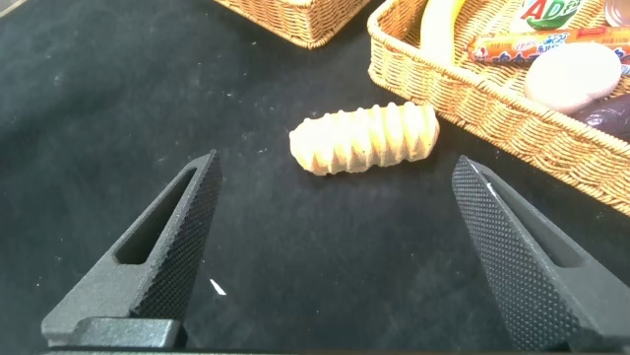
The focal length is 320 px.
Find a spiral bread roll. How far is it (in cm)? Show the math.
Position in the image: (345, 142)
Edges: (290, 149), (438, 128)
Size in pixels = sqrt((438 - 290)^2 + (149 - 128)^2) = 149 px
Real size: about 14.0 cm
Distance from the camera = focal length * real size / size in pixels = 320 * 14.0 / 149 = 30.1 cm
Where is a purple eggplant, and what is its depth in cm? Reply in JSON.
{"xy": [604, 114], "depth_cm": 25.4}
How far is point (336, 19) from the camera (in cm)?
39.8
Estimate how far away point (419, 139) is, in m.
0.294
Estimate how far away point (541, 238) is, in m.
0.088
